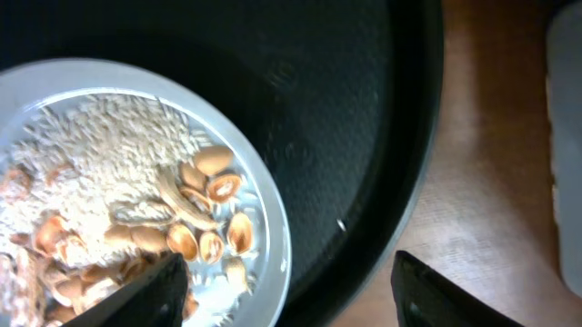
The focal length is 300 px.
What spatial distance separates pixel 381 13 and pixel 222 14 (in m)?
0.08

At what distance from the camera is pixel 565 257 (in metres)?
0.18

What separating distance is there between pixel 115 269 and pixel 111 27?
127 millimetres

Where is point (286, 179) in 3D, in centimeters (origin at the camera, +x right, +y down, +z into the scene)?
(-0.3, 0.8, 16.4)

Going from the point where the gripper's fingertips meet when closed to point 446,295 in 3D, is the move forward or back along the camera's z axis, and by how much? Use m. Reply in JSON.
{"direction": "back", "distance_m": 0.025}

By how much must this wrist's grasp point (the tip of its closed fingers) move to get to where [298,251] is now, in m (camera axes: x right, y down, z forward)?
(0.005, 0.017, 0.078)

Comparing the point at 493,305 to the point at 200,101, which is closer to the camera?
the point at 200,101

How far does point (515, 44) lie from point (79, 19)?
226mm

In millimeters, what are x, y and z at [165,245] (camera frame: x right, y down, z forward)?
(-69, 44, 159)

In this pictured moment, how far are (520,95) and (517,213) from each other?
0.223ft

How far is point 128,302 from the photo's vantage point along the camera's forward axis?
0.224ft

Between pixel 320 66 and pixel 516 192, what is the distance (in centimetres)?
13.4

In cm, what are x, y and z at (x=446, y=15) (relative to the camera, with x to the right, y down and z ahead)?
(8.0, -7.7, 15.2)

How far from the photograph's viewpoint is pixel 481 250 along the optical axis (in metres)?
0.18

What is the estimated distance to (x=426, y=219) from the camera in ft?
0.56

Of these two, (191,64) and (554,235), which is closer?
(191,64)

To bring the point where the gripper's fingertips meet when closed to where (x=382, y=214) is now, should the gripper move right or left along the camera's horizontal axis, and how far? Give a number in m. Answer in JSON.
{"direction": "right", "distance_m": 0.051}

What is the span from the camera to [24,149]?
0.493ft

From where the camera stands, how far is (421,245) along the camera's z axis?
0.575 feet

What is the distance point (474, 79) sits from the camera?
0.16 m

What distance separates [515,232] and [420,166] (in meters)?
0.08

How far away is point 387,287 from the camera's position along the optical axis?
0.594 ft

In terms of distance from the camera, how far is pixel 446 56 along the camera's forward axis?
0.511 feet

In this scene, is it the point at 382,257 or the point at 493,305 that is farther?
the point at 493,305

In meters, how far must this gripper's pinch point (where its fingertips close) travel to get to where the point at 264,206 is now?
0.07
